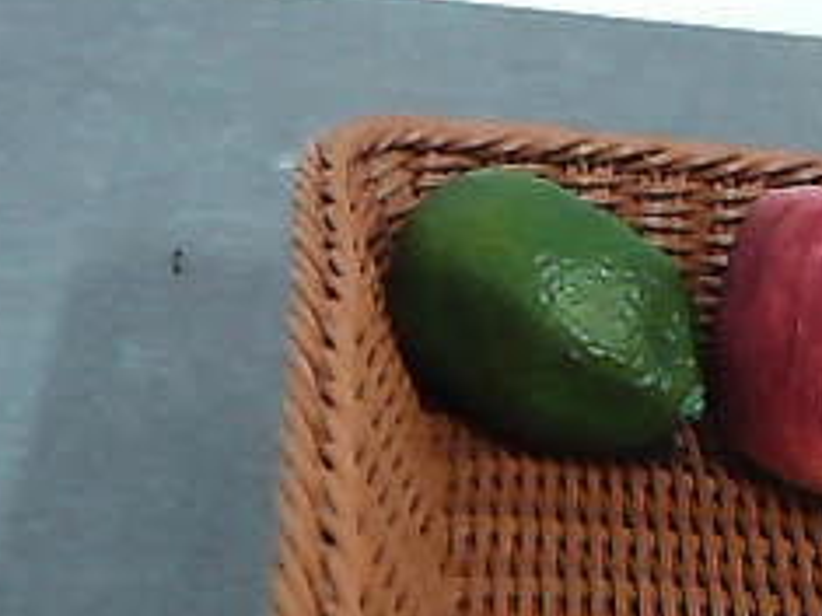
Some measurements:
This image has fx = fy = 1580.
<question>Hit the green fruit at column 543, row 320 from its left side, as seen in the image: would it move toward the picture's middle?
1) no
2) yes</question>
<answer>1)</answer>
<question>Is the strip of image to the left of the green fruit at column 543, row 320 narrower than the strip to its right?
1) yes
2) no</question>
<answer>2)</answer>
